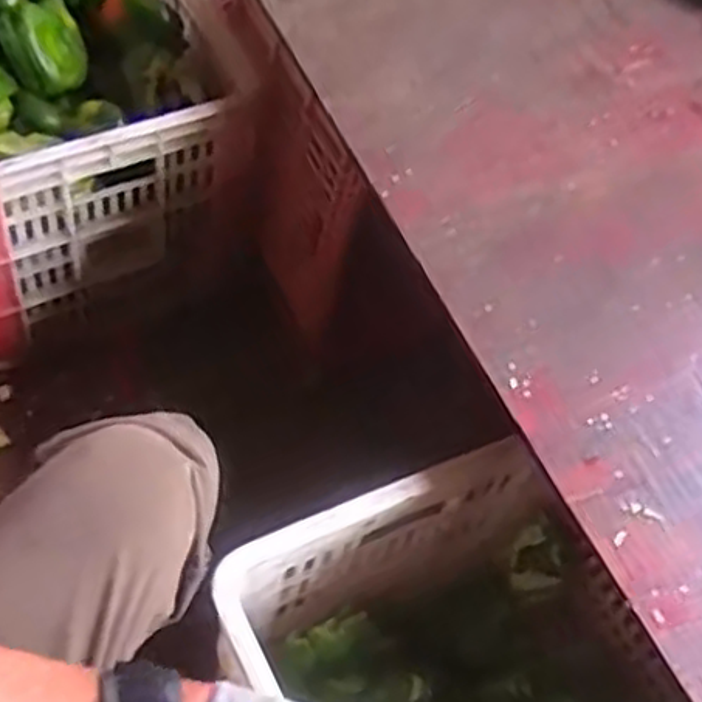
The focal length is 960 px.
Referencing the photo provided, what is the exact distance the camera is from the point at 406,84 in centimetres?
91.4

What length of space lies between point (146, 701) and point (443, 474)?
1.242 feet

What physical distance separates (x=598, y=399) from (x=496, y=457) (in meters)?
0.088

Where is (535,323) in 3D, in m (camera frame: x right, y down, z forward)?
(0.137, -0.018, 0.754)

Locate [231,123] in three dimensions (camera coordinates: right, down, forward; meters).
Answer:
(-0.119, -0.218, 0.961)

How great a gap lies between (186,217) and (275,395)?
0.801 feet

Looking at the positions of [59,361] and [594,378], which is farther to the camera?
[59,361]

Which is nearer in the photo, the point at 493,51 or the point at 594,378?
the point at 594,378

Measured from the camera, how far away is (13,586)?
18.88 inches

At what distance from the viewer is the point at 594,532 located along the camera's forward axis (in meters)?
0.650

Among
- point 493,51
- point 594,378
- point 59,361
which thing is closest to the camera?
point 594,378

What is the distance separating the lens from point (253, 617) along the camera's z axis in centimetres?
74.9

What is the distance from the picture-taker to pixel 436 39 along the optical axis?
3.117ft

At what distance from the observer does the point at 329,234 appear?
1.056 m

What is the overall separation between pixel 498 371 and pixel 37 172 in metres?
0.472

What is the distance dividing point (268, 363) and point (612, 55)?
47.4 centimetres

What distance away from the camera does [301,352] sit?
3.693 feet

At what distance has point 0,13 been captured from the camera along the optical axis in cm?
104.8

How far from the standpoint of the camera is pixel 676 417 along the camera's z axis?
0.716 metres

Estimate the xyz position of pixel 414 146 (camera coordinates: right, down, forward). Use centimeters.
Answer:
(5.2, -17.3, 87.0)

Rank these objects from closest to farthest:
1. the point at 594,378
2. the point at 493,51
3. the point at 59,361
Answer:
the point at 594,378
the point at 493,51
the point at 59,361

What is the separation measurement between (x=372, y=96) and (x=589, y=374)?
336 mm

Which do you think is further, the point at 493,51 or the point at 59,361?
the point at 59,361
